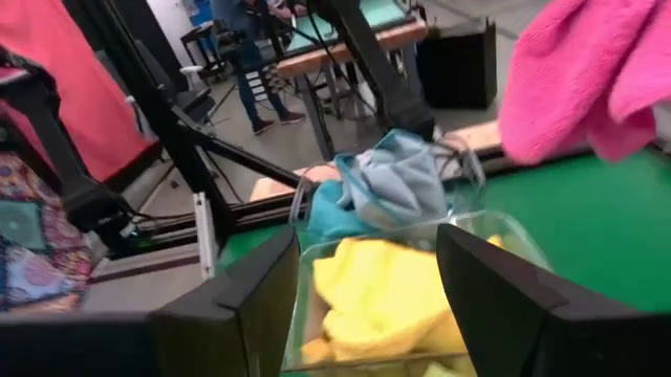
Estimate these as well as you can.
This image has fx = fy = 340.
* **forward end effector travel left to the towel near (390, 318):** 13 centimetres
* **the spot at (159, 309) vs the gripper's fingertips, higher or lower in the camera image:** lower
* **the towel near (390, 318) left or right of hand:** right
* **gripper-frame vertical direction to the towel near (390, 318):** down
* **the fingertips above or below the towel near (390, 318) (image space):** above
